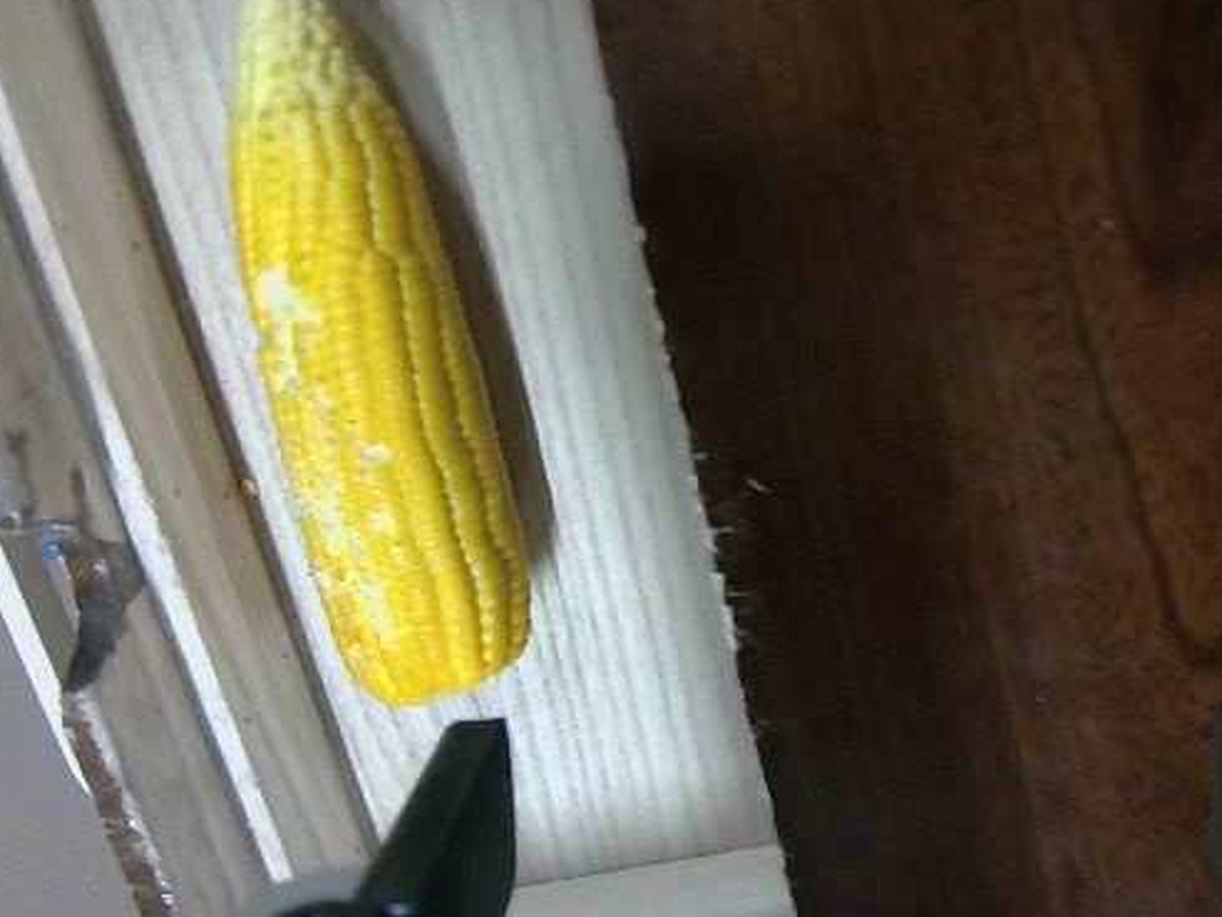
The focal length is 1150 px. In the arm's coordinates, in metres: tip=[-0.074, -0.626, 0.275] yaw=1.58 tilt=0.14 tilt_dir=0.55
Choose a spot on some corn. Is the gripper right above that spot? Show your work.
Corn: at (368, 356)
Where the gripper would land: (801, 528)
Offset right in the image ≈ -0.095 m
Offset up in the image ≈ 0.027 m
Image right, in the arm's axes = (cos(yaw), sin(yaw)) = (cos(1.58), sin(1.58)) = (-0.009, 1.000)
Image up, in the arm's axes = (-sin(yaw), cos(yaw)) = (-1.000, -0.009)
Move = offset right × image right + offset up × image up = -0.095 × (-0.009, 1.000) + 0.027 × (-1.000, -0.009) = (-0.026, -0.095) m
Target = tip + move = (-0.074, -0.626) + (-0.026, -0.095) = (-0.100, -0.721) m
Length of the move = √((-0.026)² + (-0.095)²) = 0.098 m
Lined up (within 0.02 m)? 0.098 ≥ 0.02, so no
